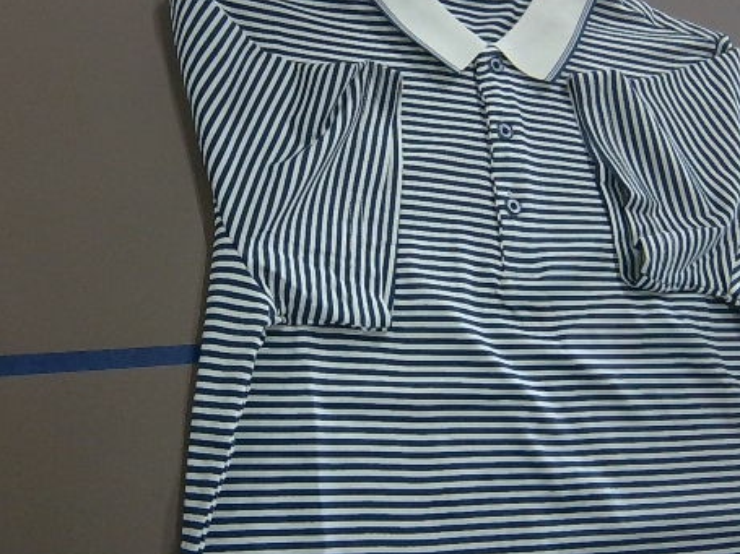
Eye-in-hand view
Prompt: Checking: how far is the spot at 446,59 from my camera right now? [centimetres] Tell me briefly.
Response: 48.3 cm from the camera.

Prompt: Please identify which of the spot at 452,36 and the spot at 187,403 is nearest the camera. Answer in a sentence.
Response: That would be the spot at 187,403.

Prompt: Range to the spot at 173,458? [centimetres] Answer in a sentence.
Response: It's about 36.9 cm away.

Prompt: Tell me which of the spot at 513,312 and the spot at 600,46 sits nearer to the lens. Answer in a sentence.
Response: The closer one is the spot at 513,312.

